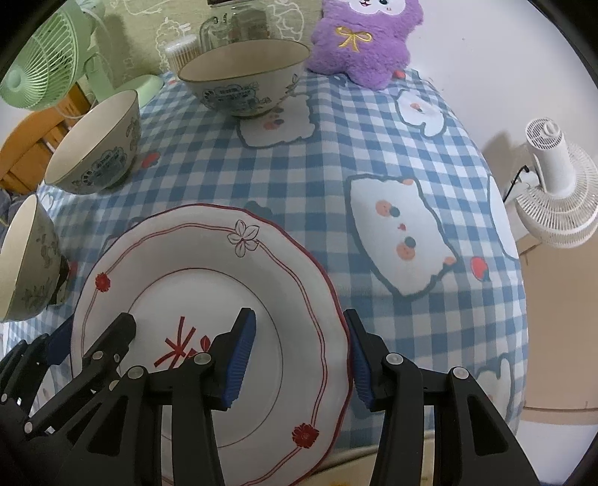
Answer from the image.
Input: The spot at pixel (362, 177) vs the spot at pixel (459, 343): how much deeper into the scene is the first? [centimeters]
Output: approx. 4.7 cm
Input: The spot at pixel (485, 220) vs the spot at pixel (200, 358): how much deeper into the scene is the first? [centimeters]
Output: approx. 9.2 cm
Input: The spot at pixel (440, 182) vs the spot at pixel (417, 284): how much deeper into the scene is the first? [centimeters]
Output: approx. 3.4 cm
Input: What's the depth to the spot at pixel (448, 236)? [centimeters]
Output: approx. 15.8 cm
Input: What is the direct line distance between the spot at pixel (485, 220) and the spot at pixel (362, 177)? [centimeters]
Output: approx. 13.1 cm
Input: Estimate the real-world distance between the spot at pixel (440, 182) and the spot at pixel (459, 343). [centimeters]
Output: approx. 14.2 cm
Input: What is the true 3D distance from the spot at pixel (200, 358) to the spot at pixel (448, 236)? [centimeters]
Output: approx. 18.8 cm
